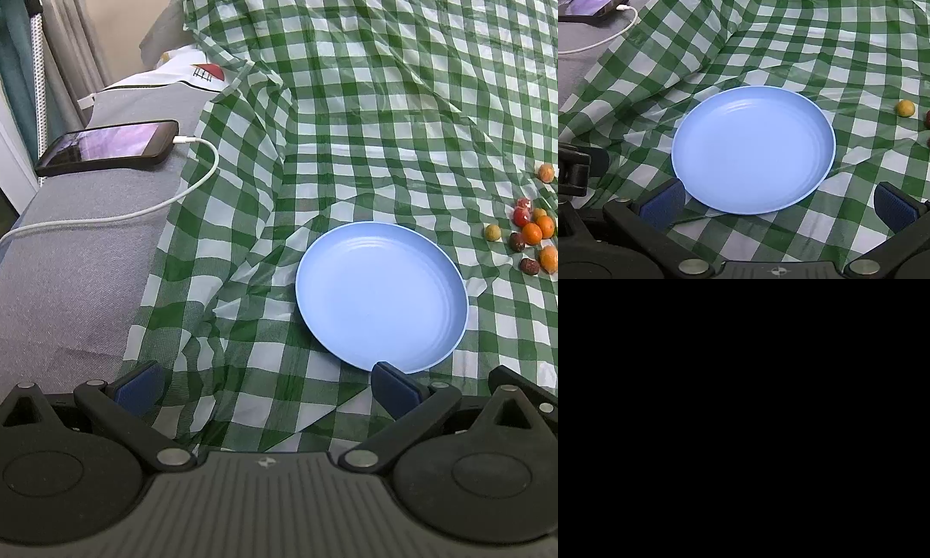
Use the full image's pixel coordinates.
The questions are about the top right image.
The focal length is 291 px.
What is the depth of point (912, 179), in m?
0.320
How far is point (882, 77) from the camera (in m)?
0.460
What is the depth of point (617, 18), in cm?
36.0
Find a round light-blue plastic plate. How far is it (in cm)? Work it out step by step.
Position in the image: (753, 149)
Endpoints: (670, 150), (835, 150)
Apparent span = 835 − 670 = 165 px
Physical span ≈ 19.9 cm
Depth = focal length × physical span / apparent span = 291 × 19.9 / 165 = 35.1 cm
